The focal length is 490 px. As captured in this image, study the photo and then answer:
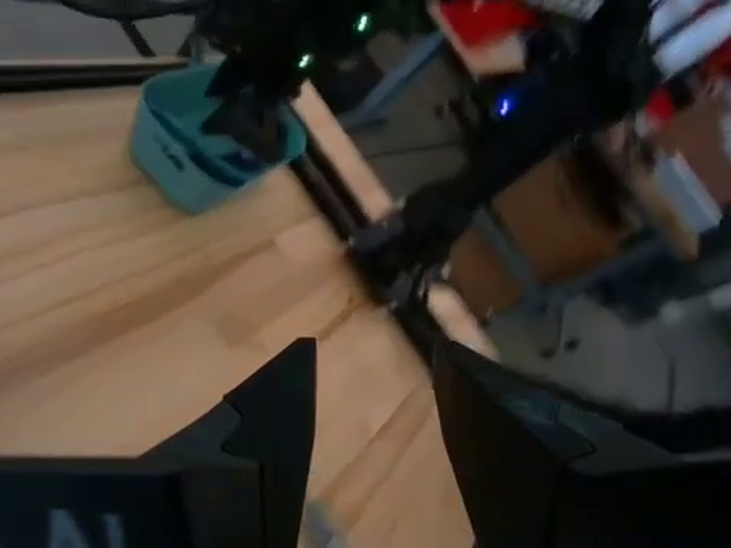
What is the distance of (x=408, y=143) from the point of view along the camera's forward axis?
3044 millimetres

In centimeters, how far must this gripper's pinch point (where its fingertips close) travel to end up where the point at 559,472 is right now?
5.4

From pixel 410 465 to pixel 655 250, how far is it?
6.285 ft

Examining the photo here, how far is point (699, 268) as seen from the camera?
270.3 cm

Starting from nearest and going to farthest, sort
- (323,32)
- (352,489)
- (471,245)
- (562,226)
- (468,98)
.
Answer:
(323,32)
(352,489)
(562,226)
(471,245)
(468,98)

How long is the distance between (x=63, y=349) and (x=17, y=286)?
0.217 ft

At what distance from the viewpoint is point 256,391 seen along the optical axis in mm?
75

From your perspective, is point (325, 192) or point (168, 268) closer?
point (168, 268)

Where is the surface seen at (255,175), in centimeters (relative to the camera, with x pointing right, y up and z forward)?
(-12.9, 11.4, 56.7)

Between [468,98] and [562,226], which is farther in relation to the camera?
[468,98]

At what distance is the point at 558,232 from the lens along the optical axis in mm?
2199

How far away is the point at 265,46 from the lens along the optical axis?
0.405 meters

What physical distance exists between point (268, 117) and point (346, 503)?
406mm

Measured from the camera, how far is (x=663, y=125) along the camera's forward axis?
7.230ft

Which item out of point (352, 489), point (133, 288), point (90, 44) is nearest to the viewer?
point (133, 288)

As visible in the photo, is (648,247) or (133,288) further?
(648,247)

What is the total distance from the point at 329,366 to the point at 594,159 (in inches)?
82.43

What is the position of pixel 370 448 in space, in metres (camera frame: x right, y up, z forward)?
(0.005, -0.211, 0.596)

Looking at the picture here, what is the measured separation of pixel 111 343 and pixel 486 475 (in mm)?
438

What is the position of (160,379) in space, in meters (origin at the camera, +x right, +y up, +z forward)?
(-0.194, -0.100, 0.453)

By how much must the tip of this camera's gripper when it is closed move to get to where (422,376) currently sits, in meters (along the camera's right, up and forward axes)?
(0.079, -0.131, 0.620)

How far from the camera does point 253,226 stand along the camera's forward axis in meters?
0.630

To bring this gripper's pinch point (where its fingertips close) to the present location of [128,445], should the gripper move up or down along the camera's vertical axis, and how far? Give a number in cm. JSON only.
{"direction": "down", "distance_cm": 12.7}

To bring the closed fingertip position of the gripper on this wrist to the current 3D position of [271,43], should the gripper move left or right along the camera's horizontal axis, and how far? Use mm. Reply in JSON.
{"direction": "left", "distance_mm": 81}

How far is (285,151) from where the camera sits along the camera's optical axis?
0.423 meters

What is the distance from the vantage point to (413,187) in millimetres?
2830

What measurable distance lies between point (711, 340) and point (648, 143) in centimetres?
409.4
